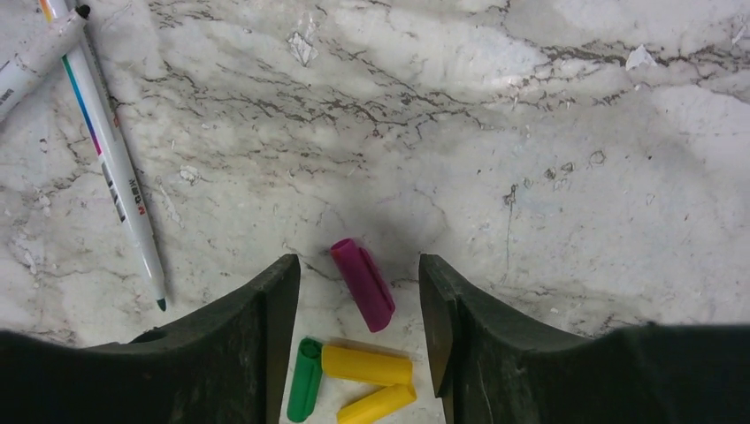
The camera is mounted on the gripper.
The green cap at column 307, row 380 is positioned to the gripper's left.
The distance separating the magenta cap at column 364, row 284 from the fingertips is 1.6 cm.
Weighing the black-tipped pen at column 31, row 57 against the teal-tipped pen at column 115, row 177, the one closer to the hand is the teal-tipped pen.
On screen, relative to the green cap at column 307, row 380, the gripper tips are higher.
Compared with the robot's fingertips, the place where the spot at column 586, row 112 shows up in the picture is higher.
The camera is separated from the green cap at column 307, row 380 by 17.8 cm.
